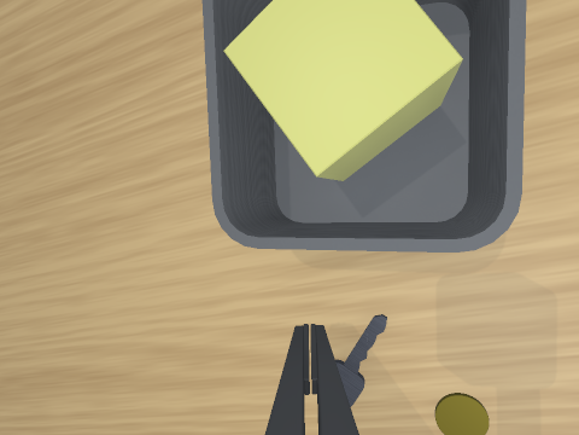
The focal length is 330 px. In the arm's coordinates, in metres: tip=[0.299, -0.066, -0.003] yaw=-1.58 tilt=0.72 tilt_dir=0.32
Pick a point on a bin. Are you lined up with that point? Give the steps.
Bin: pixel (398, 179)
Going straight down, the gripper lands at: (326, 305)
Error right in the picture ~ 0.033 m
Error up in the picture ~ 0.060 m
Picture right, in the arm's axes = (cos(yaw), sin(yaw)) = (cos(-1.58), sin(-1.58)) = (-0.009, -1.000)
Picture up, in the arm's axes = (-sin(yaw), cos(yaw)) = (1.000, -0.009)
Move = error right * picture right + error up * picture up = 0.033 * (-0.009, -1.000) + 0.060 * (1.000, -0.009) = (0.060, -0.034) m
Target = tip + move = (0.299, -0.066) + (0.060, -0.034) = (0.359, -0.100) m
Length of the move = sqrt(0.060**2 + (-0.034)**2) = 0.069 m
Lined up (within 0.02 m)? 0.069 >= 0.02, so no
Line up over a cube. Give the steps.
Cube: pixel (345, 75)
Going straight down, the gripper lands at: (326, 305)
Error right in the picture ~ 0.018 m
Error up in the picture ~ 0.090 m
Picture right, in the arm's axes = (cos(yaw), sin(yaw)) = (cos(-1.58), sin(-1.58)) = (-0.009, -1.000)
Picture up, in the arm's axes = (-sin(yaw), cos(yaw)) = (1.000, -0.009)
Move = error right * picture right + error up * picture up = 0.018 * (-0.009, -1.000) + 0.090 * (1.000, -0.009) = (0.090, -0.019) m
Target = tip + move = (0.299, -0.066) + (0.090, -0.019) = (0.389, -0.085) m
Length of the move = sqrt(0.090**2 + (-0.019)**2) = 0.092 m
Lined up before the move (within 0.02 m)? 0.092 >= 0.02, so no
